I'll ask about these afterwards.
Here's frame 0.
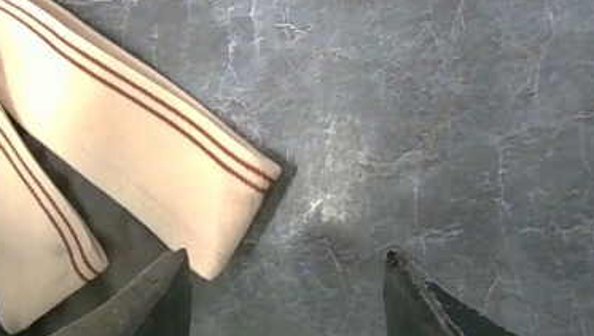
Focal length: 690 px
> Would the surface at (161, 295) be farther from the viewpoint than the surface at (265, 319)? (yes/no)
no
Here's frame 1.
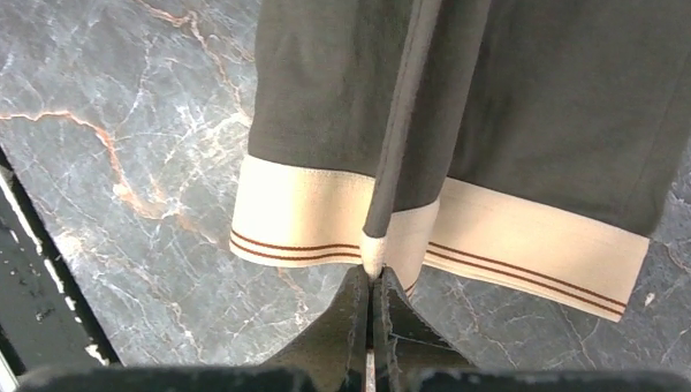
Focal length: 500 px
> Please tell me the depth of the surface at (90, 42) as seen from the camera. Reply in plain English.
Around 23.4 centimetres.
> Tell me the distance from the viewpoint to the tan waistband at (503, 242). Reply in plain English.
19.6 centimetres or so.
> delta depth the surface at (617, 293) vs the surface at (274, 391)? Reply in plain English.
15.6 centimetres behind.
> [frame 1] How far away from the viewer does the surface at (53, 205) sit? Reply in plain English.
24.1 centimetres, roughly.
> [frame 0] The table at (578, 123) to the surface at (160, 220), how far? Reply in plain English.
roughly 11.1 centimetres
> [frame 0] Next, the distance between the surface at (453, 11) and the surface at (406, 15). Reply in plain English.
Around 1.1 centimetres, point to point.
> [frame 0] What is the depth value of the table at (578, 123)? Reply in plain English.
14.8 centimetres or so.
